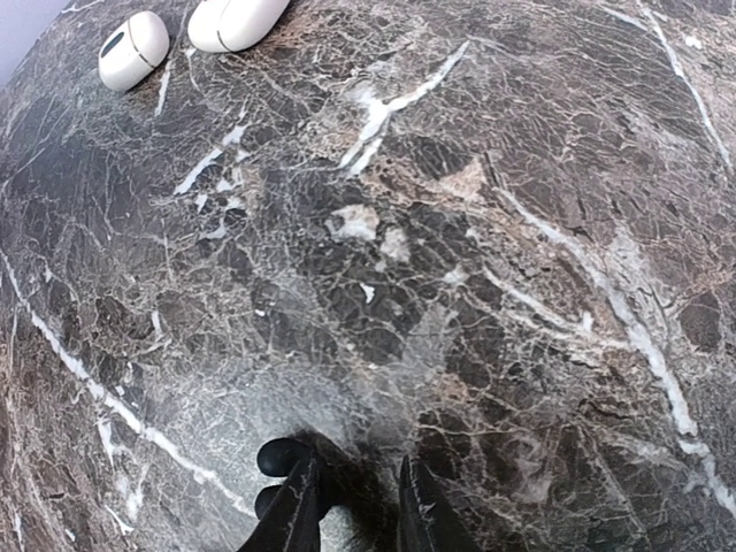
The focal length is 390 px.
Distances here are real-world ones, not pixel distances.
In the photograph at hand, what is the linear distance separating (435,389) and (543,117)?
0.092 m

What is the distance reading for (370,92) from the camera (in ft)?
0.432

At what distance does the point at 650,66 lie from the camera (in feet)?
0.342

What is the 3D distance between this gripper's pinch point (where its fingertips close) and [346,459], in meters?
0.011

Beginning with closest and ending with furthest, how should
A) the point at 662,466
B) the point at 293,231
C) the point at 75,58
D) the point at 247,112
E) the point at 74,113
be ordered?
1. the point at 662,466
2. the point at 293,231
3. the point at 247,112
4. the point at 74,113
5. the point at 75,58

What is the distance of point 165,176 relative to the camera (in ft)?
0.495

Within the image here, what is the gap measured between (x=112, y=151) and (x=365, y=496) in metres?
0.194

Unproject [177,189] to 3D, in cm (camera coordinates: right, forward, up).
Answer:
(-7.3, 14.7, 3.6)

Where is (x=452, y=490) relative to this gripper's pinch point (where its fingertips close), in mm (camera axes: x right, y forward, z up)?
(25, 0, -6)

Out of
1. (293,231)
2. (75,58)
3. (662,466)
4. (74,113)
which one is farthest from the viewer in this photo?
(75,58)

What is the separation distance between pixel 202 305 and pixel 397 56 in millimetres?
116

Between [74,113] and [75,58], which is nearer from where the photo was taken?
[74,113]

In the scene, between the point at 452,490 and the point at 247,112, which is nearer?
the point at 452,490

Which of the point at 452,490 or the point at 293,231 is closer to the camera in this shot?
the point at 452,490

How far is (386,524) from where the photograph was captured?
9.6cm

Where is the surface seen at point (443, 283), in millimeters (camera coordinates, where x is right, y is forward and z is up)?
(24, 109, -2)

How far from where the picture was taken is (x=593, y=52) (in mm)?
112

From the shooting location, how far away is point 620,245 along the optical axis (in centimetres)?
9.6

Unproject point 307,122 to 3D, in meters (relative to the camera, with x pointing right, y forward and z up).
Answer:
(-0.018, 0.136, 0.056)

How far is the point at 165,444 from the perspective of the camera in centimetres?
12.1

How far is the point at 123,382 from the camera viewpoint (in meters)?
0.132

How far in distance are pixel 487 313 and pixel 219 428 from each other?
0.090 meters

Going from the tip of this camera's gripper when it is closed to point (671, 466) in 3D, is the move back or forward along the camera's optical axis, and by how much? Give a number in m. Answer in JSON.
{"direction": "back", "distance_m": 0.017}

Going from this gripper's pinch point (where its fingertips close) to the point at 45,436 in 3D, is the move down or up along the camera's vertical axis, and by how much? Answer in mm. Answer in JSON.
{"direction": "down", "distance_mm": 26}

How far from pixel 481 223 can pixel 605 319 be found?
0.045 metres

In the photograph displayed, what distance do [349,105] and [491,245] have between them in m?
0.072

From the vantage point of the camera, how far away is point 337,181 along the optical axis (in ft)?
0.413
